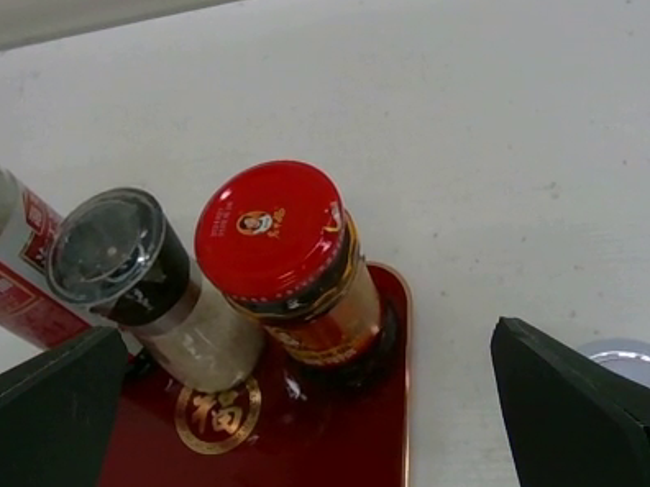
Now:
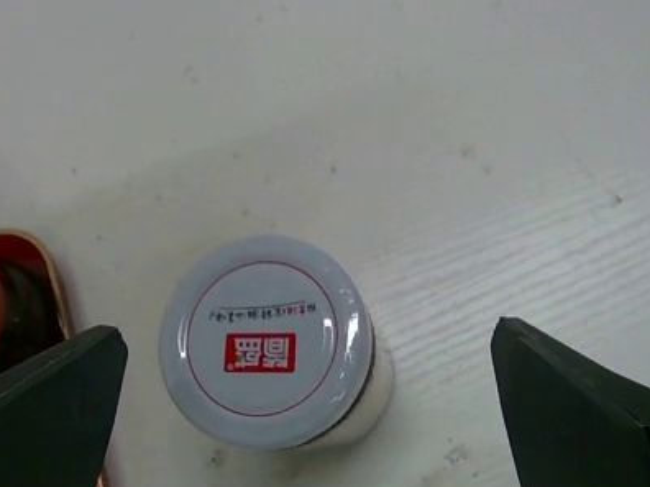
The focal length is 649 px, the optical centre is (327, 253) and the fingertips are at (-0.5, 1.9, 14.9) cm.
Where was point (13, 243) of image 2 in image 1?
[385, 276]
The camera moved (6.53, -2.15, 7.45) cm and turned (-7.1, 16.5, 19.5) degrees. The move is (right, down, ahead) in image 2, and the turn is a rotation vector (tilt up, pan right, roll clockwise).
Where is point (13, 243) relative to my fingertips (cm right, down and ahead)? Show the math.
Same point in image 1: (385, 276)
Lens distortion: small
Corrected for the turn = (385, 276) rotated by (7.1, -16.5, -19.5) degrees = (190, 207)
Shift in x = 190 - 13 = 177 px
Pixels from centre = 190 - 327 = -137 px
Depth = (focal length * move right - pixels from centre * move ahead) / shift = (649 * 6.53 - (-137) * 7.45) / 177 = (4237.97 - (-1020.65)) / 177 = 5258.62 / 177 = 29.7 cm
Right of the camera = (x - centre x) * depth / focal length = (13 - 327) * 29.7 / 649 = -14.4 cm
Down from the camera = (y - centre y) * depth / focal length = (243 - 253) * 29.7 / 649 = -0.5 cm
Offset = (right, down, depth) - fingertips = (-14.4, -0.5, 29.7) - (-0.5, 1.9, 14.9) = (-13.9, -2.4, 14.8) cm
Between the fingers? no
